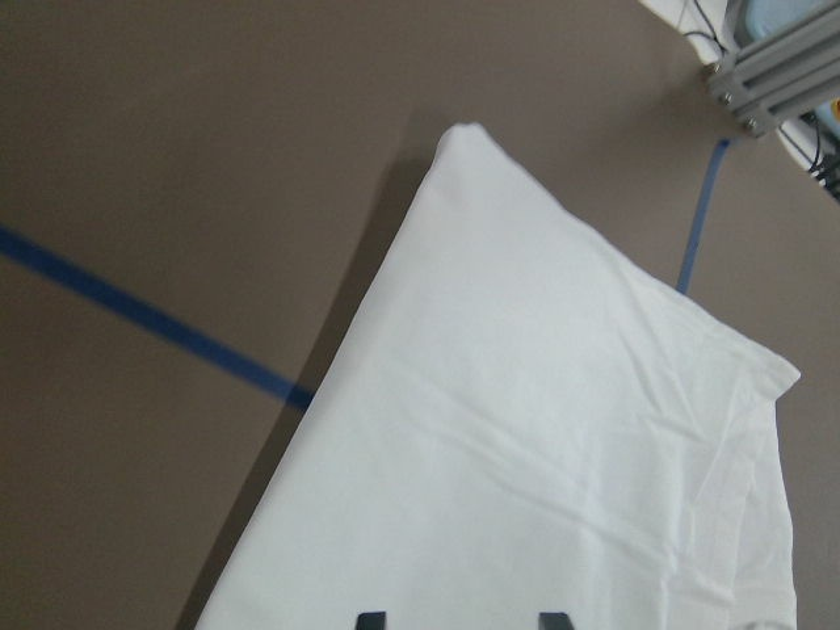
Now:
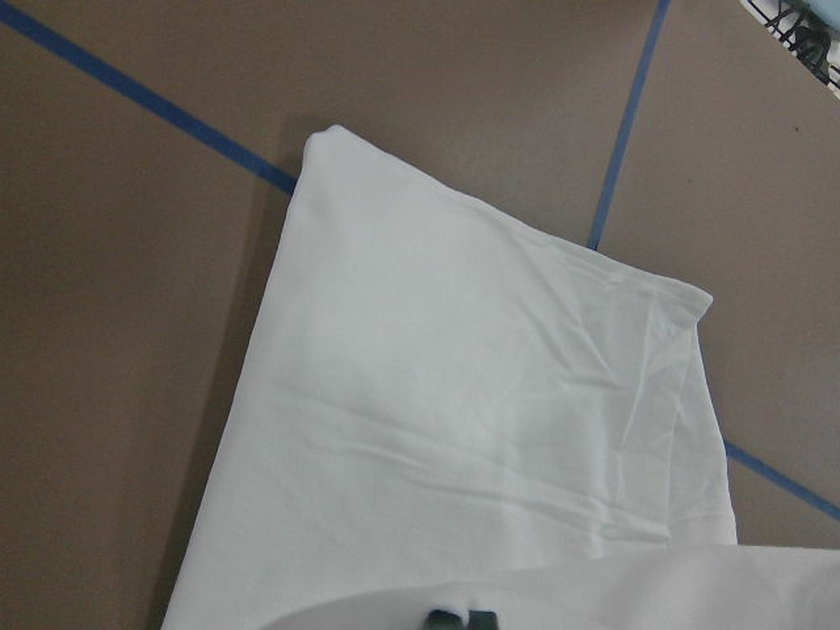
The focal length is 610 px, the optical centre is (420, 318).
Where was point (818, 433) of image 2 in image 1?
out of view
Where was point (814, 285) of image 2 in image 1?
out of view
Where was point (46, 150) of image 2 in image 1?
out of view
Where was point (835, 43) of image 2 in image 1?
out of view
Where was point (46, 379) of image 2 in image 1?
out of view
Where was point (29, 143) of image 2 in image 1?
out of view
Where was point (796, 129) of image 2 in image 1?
out of view
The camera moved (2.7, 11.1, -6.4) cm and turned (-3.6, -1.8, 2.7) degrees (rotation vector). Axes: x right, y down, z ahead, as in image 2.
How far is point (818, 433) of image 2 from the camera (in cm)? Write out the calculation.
In image 1: out of view, so can't triangulate
Depth ≈ 50.9 cm
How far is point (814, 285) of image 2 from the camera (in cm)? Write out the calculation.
In image 1: out of view, so can't triangulate
Depth ≈ 53.7 cm
